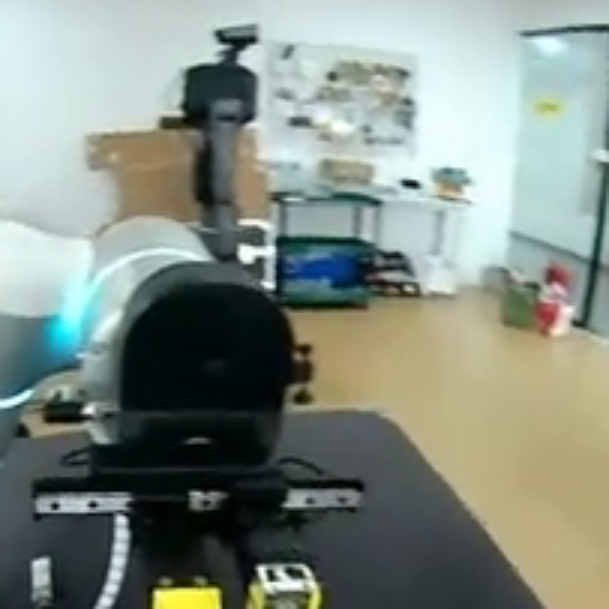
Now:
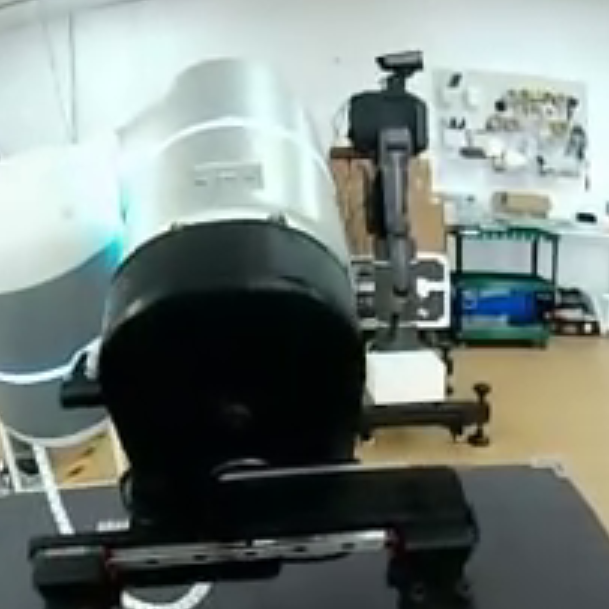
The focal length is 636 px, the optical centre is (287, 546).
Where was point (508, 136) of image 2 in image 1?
[337, 106]
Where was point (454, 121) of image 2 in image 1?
[284, 91]
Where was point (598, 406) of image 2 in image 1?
[419, 363]
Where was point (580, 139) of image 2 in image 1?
[409, 109]
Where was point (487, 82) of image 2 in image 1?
[320, 54]
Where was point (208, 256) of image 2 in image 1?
moved
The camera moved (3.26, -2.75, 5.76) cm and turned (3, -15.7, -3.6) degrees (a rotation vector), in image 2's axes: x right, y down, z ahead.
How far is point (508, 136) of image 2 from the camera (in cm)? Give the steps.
Match in image 1: (337, 106)
Lens distortion: too large to triangulate
Depth ~ 313.2 cm
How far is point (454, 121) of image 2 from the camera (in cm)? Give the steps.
Match in image 1: (284, 91)
Lens distortion: too large to triangulate
Depth ~ 308.6 cm
